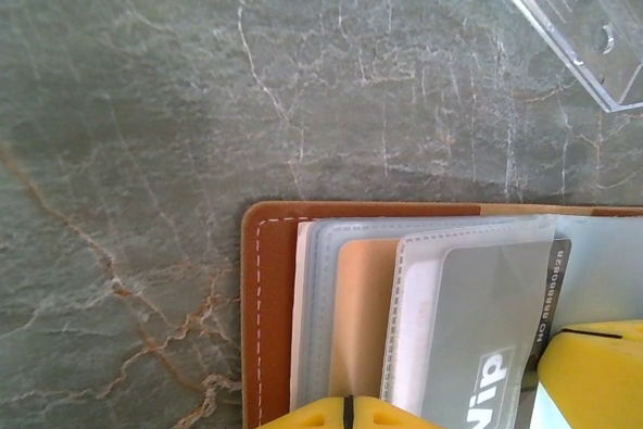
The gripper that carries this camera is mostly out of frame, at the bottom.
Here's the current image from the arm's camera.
<question>Quick one: fingertip distance to the orange card located at x=365, y=316, in cm? Roughly is fine.</question>
<answer>2cm.</answer>
<question>Left of the end effector or right of it, where's the card holder located at x=266, y=325?</question>
<answer>Left.</answer>
<question>How much should the claw move across and up or down to aim at the plastic sleeves located at x=315, y=282, in cm? Roughly is fine.</question>
<answer>1cm left / 3cm up.</answer>
<question>The card holder located at x=266, y=325 relative to the end effector axis, up/down, as seen from the wrist camera, in cm? Roughly is fine.</question>
<answer>2cm up.</answer>
